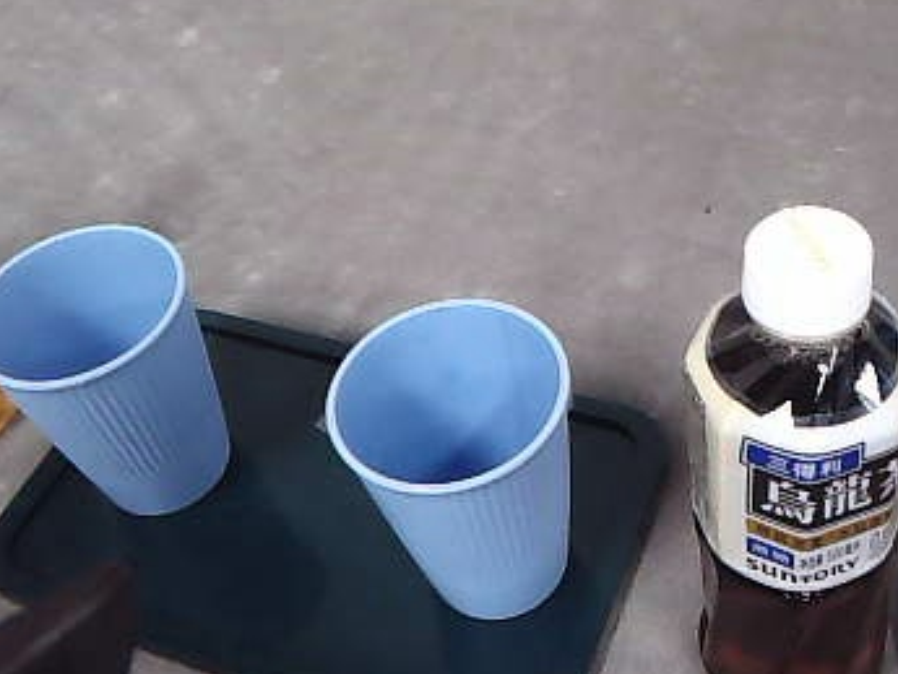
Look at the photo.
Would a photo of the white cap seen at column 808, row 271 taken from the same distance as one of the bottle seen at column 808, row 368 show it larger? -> No
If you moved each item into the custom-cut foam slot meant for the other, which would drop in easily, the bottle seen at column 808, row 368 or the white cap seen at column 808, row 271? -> The white cap
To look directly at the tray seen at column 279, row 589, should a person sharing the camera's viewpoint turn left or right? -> Left
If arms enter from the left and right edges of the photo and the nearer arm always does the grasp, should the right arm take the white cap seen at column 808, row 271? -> Yes
